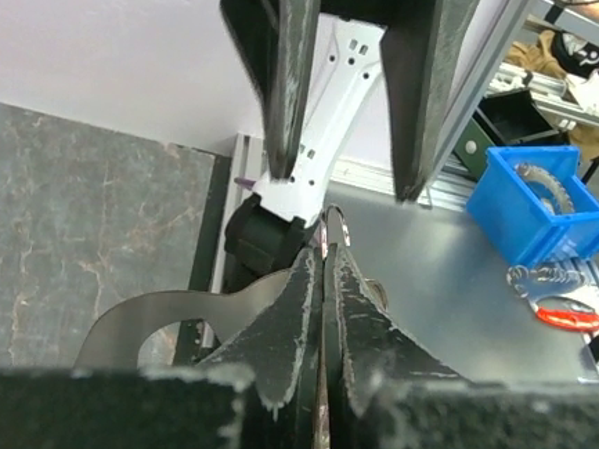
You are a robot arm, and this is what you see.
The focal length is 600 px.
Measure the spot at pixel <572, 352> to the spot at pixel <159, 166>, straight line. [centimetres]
roughly 59.6 cm
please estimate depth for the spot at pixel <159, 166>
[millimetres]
roughly 801 mm
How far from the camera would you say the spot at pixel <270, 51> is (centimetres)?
roughly 17.0 cm
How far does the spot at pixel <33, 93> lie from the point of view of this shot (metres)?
roughly 0.847 m
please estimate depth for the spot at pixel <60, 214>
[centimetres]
roughly 69.4 cm
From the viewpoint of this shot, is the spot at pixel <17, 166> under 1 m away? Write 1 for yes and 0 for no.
1
